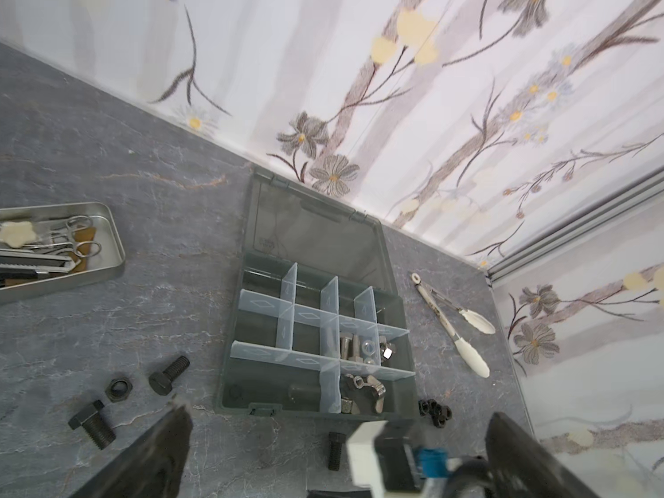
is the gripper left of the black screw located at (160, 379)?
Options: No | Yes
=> No
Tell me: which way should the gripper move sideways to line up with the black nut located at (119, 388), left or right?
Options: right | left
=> left
